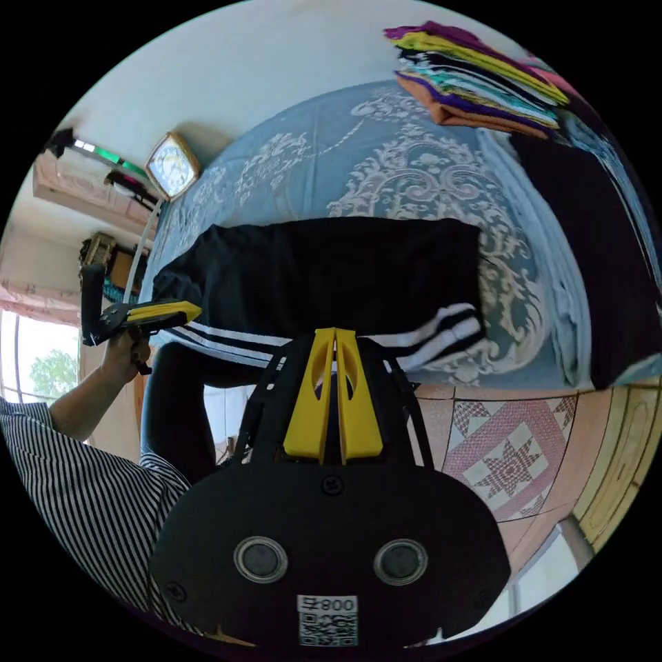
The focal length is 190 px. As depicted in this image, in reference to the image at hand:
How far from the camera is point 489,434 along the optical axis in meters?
0.654

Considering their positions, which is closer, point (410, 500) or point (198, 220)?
point (410, 500)

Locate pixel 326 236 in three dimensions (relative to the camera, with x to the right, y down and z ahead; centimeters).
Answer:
(-1.3, -16.5, 29.4)

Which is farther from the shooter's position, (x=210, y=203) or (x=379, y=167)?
(x=210, y=203)

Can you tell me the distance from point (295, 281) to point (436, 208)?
260 mm

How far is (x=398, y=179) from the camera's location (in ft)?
0.895

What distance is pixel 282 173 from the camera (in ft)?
1.319

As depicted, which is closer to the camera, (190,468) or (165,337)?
(190,468)

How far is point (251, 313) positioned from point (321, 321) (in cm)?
14.7

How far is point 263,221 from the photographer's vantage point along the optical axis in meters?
0.392

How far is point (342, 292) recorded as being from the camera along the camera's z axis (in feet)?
0.894

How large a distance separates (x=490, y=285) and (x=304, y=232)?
0.306 metres

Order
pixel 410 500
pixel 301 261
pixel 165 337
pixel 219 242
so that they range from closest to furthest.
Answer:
pixel 410 500 → pixel 301 261 → pixel 219 242 → pixel 165 337

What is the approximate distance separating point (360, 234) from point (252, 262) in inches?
8.85

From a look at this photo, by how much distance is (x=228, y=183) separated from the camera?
1.729 ft

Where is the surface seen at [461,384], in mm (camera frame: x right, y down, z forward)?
(186, 68, 244)

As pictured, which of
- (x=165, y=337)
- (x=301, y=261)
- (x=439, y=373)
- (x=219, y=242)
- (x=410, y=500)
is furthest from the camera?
(x=165, y=337)

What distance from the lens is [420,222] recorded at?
0.233 m

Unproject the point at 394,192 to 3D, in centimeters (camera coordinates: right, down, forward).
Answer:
(10.4, -25.2, 27.3)

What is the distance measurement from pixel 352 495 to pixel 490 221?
0.361m

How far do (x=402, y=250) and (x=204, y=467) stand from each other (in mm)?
612

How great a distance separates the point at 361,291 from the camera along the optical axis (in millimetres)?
260

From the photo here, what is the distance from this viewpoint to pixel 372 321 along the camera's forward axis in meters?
0.251
